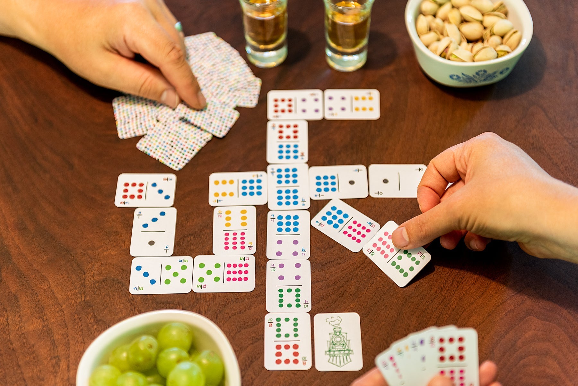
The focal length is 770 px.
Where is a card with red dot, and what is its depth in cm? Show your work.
Location: (345, 225)
Edges: (318, 213), (372, 237)
Span in pixels = √((372 − 318)² + (237 − 213)²) = 59 px
True span ≈ 5.2 cm
Depth = focal length × true span / span in pixels = 770 × 5.2 / 59 = 67.9 cm
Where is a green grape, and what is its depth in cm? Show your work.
Location: (175, 336)
Edges: (156, 336), (192, 336)
Span in pixels = 192 − 156 = 36 px
True span ≈ 2.5 cm
Depth = focal length × true span / span in pixels = 770 × 2.5 / 36 = 53.5 cm
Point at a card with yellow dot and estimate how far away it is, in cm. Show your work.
Location: (237, 188)
Edges: (208, 190), (266, 187)
Span in pixels = √((266 − 208)² + (190 − 187)²) = 58 px
True span ≈ 5.3 cm
Depth = focal length × true span / span in pixels = 770 × 5.3 / 58 = 70.4 cm
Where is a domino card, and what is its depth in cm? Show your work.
Location: (395, 256)
Edges: (372, 238), (417, 273)
Span in pixels = √((417 − 372)² + (273 − 238)²) = 57 px
True span ≈ 4.9 cm
Depth = focal length × true span / span in pixels = 770 × 4.9 / 57 = 66.2 cm
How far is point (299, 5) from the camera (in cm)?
83.7
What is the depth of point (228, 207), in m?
0.695
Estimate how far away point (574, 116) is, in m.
0.742
